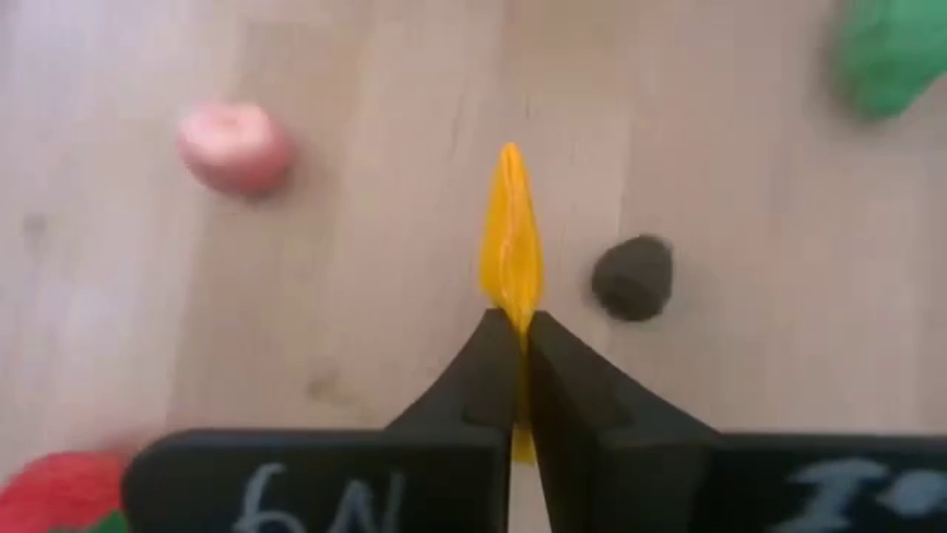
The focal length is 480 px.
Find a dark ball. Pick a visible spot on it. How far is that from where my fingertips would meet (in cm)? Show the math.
Where the fingertips would meet: pixel (518, 345), depth ≈ 10.9 cm
Dark ball: pixel (632, 273), depth ≈ 13.4 cm
Ahead = object depth - fingertip depth = 13.4 - 10.9 = 2.5 cm
Right of the fingertips ≈ 3.4 cm
Down from the fingertips ≈ -1.6 cm
Distance = √(ahead² + right² + down²) = √(2.5² + 3.4² + (-1.6)²) = 4.5 cm
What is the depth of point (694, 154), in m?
0.15
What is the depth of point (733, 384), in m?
0.14
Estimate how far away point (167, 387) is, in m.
0.16
